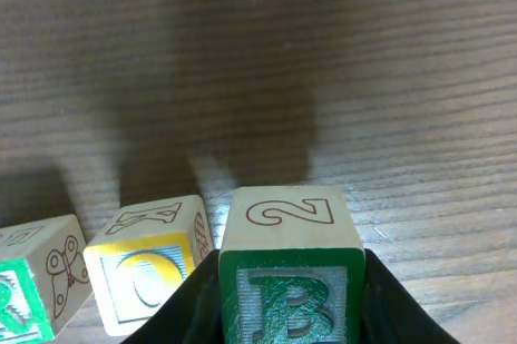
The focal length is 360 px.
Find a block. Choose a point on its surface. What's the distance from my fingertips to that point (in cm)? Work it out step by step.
Where the fingertips would meet: pixel (280, 272), depth ≈ 9.5 cm
Block: pixel (293, 258), depth ≈ 7.3 cm
Ahead = object depth - fingertip depth = 7.3 - 9.5 = -2.2 cm
Right of the fingertips ≈ 0.3 cm
Down from the fingertips ≈ -1.1 cm
Straight-line distance = sqrt(ahead^2 + right^2 + down^2) = sqrt((-2.2)^2 + 0.3^2 + (-1.1)^2) = 2.5 cm
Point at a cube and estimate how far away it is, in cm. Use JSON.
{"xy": [146, 251], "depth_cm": 10.0}
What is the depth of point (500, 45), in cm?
12.9
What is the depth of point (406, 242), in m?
0.14
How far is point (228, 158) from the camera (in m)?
0.13
